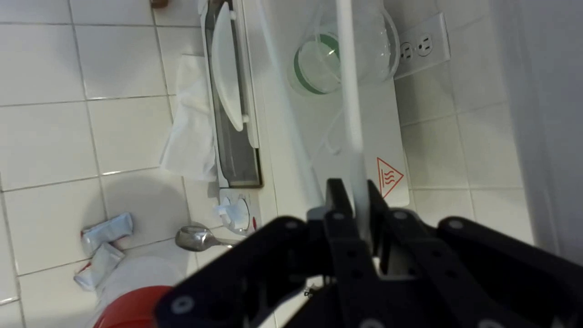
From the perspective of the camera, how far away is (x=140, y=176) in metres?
0.50

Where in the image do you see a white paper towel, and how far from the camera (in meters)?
(191, 127), 0.526 meters

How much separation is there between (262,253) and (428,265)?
4.8 centimetres

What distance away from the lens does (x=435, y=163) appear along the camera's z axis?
0.53 meters

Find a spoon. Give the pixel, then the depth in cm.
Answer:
[195,238], 50.6 cm

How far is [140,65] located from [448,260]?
532mm

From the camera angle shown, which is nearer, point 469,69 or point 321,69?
point 321,69

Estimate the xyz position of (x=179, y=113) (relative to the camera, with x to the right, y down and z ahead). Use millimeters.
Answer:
(-177, -80, 524)

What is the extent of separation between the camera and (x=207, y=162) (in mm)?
532

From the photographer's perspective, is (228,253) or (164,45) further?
(164,45)

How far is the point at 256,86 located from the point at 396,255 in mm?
296

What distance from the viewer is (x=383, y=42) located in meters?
0.45

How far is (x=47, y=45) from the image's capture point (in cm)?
46.3

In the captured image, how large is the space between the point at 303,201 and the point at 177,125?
25.4 cm

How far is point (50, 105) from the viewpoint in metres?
0.46

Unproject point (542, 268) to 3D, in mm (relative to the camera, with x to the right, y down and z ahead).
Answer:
(72, 30, 97)

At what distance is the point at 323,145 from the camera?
39.8 cm

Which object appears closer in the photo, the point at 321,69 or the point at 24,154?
the point at 321,69

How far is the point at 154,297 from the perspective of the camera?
298 mm

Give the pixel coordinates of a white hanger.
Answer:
(350,91)
